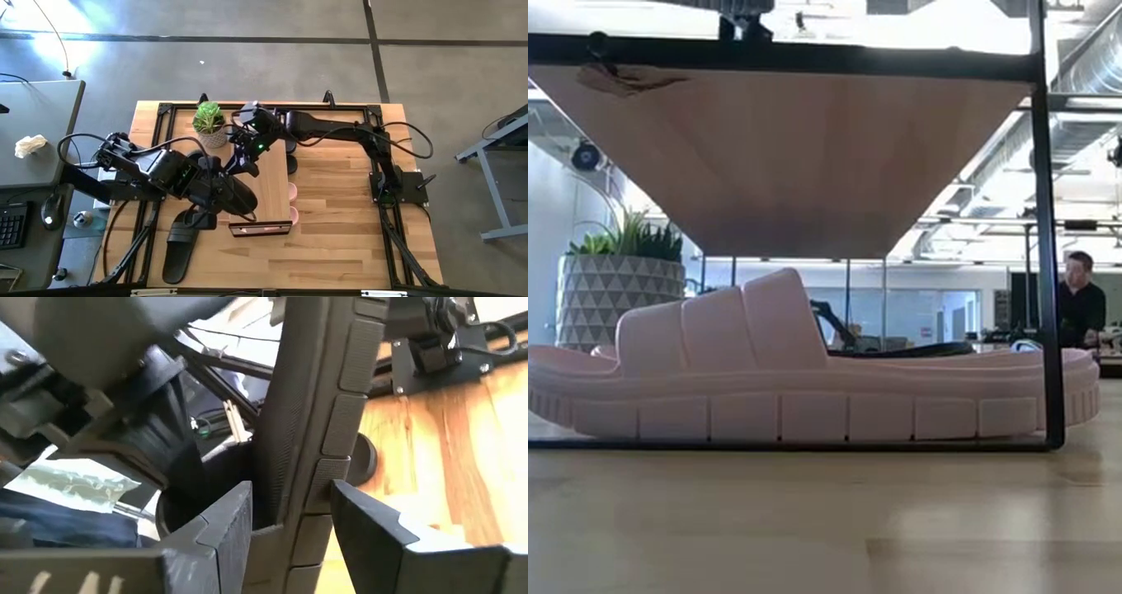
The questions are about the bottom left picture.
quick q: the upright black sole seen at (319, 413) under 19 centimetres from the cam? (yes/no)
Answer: Yes.
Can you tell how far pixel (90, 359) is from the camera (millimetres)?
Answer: Roughly 79 millimetres.
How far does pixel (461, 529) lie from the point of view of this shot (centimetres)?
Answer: Roughly 30.4 centimetres.
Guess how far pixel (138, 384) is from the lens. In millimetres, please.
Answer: Roughly 129 millimetres.
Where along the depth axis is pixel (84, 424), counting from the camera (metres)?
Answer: Roughly 0.127 metres.
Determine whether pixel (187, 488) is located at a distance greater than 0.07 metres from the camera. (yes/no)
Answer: Yes.
